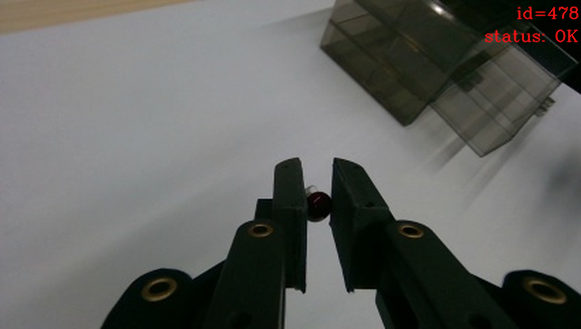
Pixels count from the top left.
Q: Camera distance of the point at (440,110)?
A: roughly 26.7 centimetres
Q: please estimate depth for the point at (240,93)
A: roughly 27.4 centimetres
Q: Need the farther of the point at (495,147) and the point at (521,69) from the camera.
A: the point at (521,69)
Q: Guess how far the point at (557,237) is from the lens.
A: roughly 27.7 centimetres
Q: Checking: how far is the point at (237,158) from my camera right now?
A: roughly 23.9 centimetres
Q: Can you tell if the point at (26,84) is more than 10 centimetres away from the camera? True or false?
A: true
